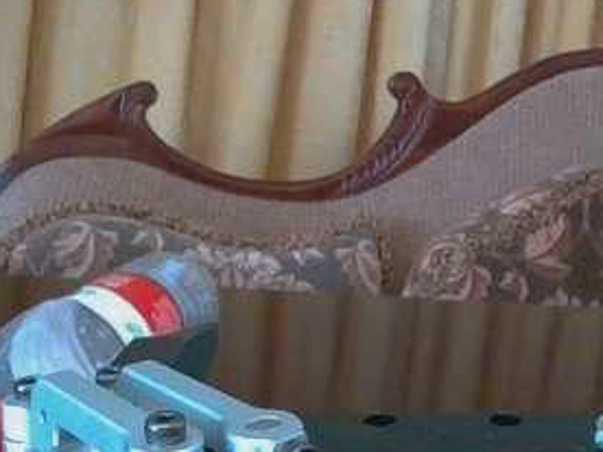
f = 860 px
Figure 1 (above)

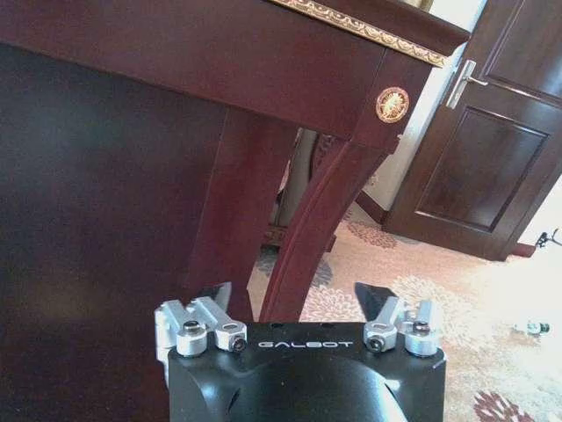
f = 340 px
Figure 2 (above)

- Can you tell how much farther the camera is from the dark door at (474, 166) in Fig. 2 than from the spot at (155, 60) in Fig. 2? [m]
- Roughly 1.58 metres
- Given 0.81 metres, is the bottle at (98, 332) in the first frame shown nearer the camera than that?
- Yes
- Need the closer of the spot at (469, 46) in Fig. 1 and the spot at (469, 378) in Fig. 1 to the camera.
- The spot at (469, 378) in Fig. 1
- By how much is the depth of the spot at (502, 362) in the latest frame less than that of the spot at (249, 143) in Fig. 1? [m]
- 1.12 metres
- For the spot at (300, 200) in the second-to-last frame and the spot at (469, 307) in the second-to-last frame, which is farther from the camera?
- The spot at (300, 200) in the second-to-last frame
